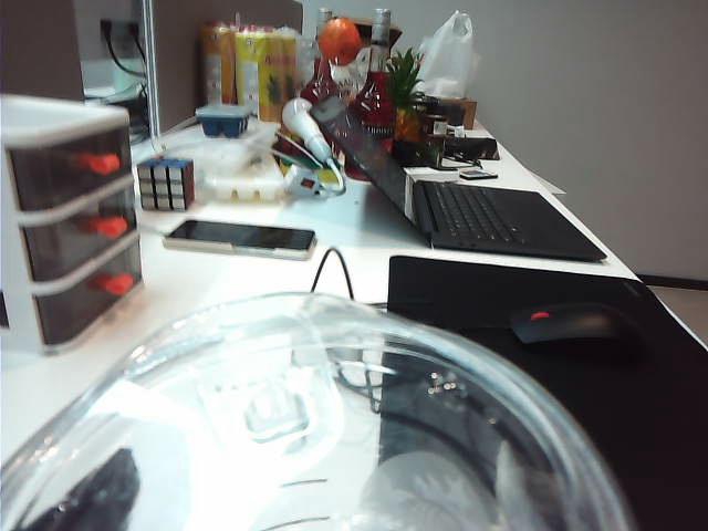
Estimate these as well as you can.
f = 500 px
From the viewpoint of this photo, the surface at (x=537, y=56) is 199.0cm away.
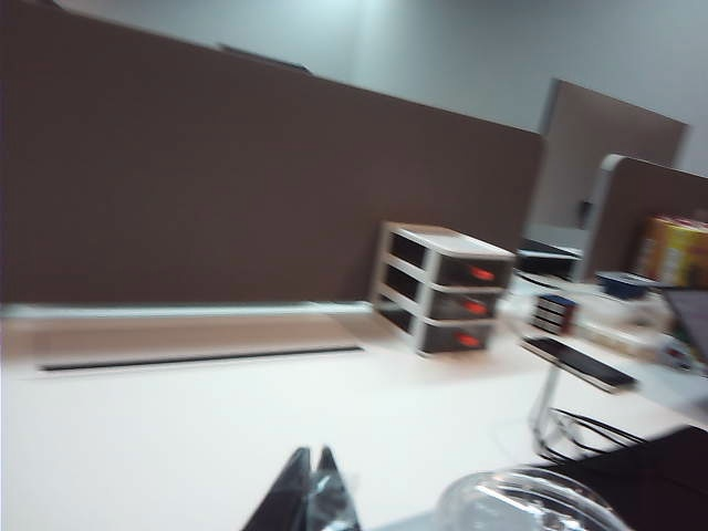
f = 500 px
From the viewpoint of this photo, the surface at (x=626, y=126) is 149.5cm away.
